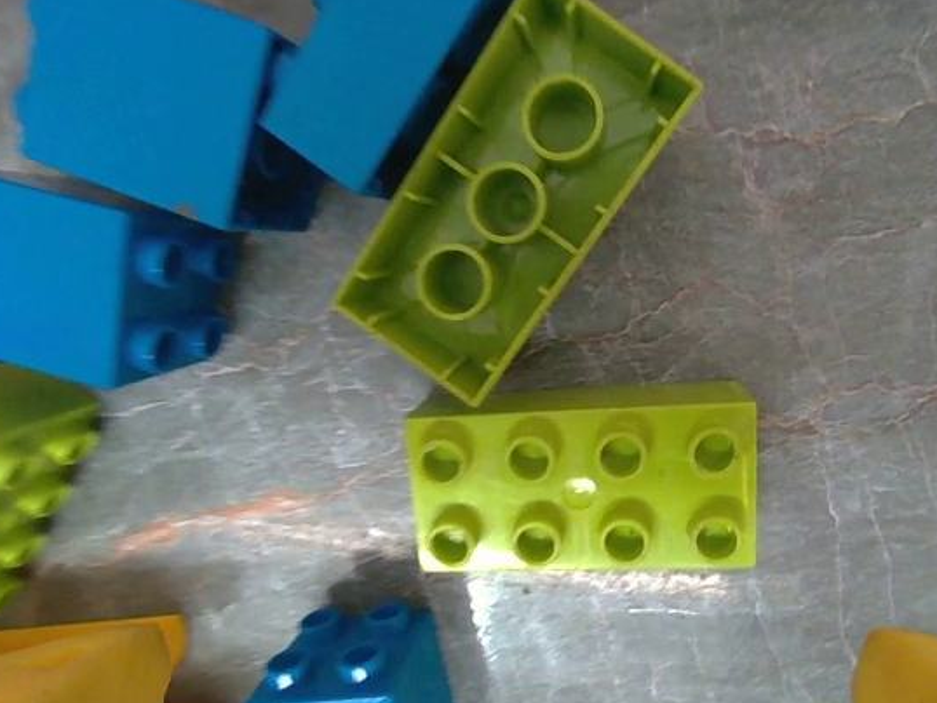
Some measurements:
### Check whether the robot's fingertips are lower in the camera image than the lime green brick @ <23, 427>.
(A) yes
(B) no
A

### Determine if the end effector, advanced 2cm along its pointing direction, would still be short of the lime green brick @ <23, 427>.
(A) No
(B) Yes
B

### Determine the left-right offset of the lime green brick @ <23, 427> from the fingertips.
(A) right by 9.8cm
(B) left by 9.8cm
B

